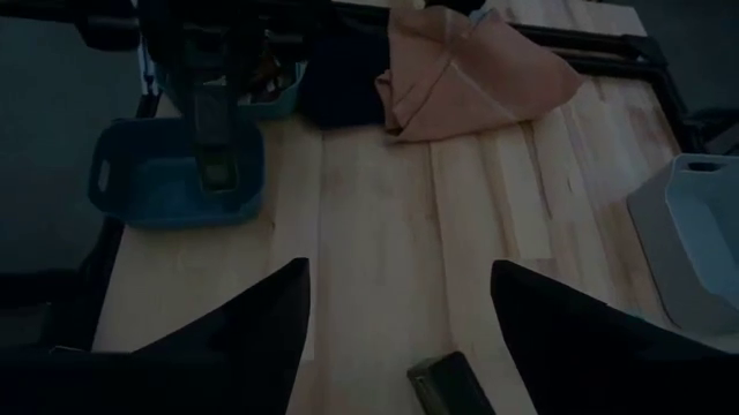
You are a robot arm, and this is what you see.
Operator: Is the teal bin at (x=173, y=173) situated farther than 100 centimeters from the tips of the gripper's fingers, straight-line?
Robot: no
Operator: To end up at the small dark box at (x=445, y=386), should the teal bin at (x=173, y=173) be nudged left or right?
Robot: right
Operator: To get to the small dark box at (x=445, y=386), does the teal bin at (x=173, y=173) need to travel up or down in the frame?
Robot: down
